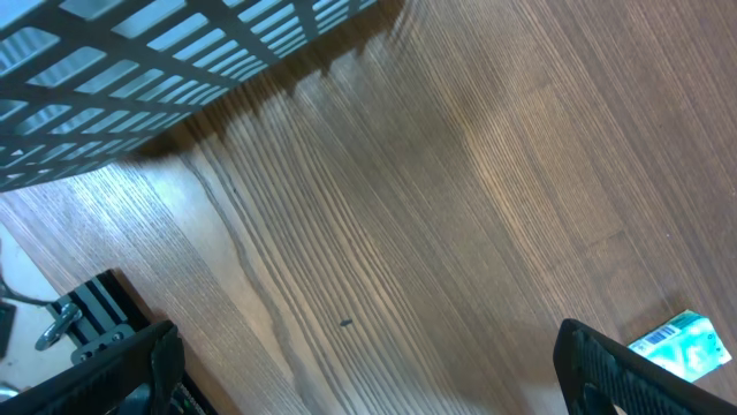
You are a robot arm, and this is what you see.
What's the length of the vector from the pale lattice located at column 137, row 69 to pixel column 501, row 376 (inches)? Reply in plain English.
The straight-line distance between the pale lattice located at column 137, row 69 and pixel column 501, row 376 is 15.9 in.
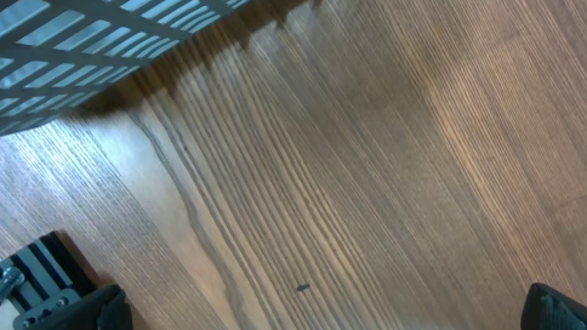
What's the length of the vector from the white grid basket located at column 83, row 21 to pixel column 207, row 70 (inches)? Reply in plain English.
The straight-line distance between the white grid basket located at column 83, row 21 and pixel column 207, row 70 is 7.2 in.
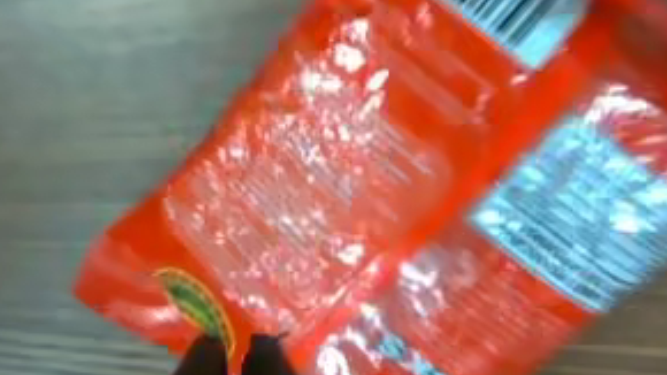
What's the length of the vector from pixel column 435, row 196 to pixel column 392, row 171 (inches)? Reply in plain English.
The straight-line distance between pixel column 435, row 196 and pixel column 392, row 171 is 0.4 in.
